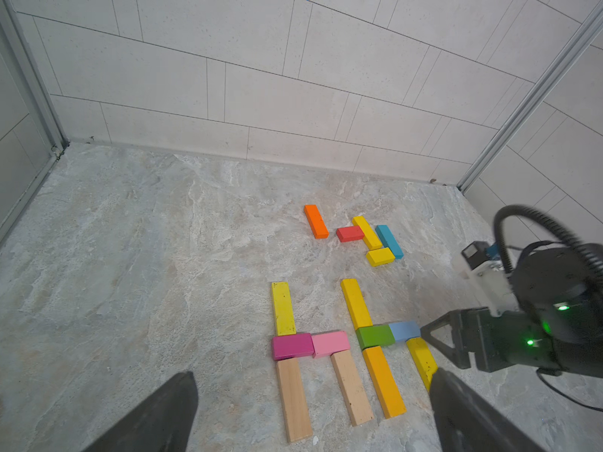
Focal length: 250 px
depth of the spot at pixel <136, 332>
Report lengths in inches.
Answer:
The depth is 13.3 inches.
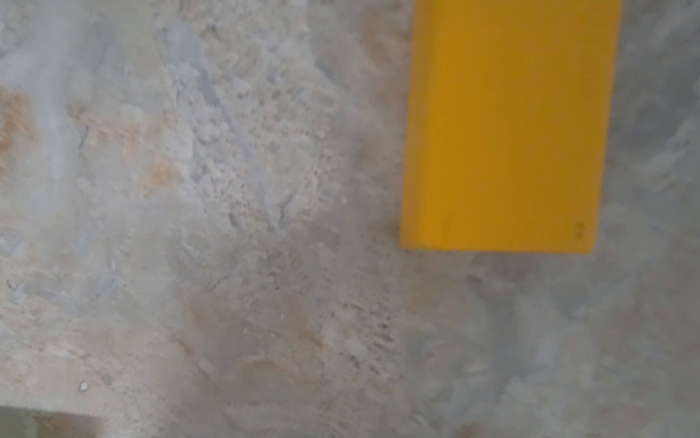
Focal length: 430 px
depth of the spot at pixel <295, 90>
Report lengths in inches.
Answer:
The depth is 3.7 inches.
